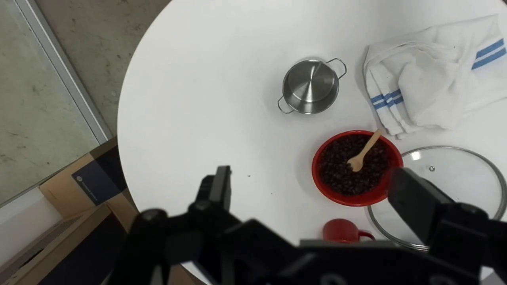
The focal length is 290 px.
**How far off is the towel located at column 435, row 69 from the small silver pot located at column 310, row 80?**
196 millimetres

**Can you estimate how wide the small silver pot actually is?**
100 millimetres

